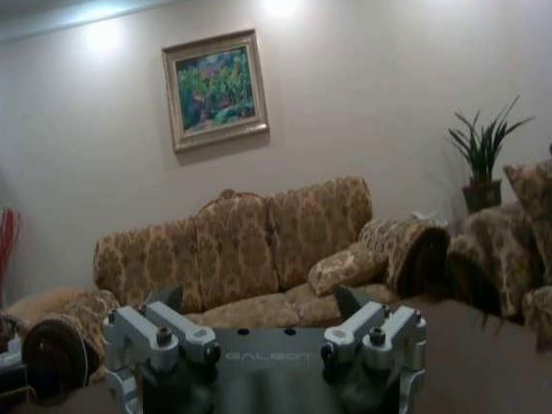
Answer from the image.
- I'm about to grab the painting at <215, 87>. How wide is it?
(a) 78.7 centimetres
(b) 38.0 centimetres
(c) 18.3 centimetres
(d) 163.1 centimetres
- a
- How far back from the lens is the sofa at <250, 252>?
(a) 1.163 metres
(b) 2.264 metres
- b
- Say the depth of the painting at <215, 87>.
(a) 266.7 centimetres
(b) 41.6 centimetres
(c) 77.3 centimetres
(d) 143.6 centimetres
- a
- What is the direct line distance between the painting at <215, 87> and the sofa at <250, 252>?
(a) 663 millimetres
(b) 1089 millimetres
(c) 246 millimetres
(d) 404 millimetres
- b
